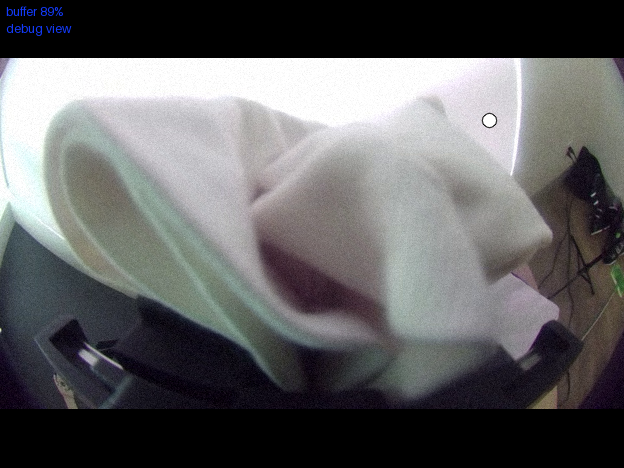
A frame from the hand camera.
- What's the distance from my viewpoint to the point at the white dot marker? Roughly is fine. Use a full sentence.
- The point at the white dot marker is at a depth of 0.42 m.
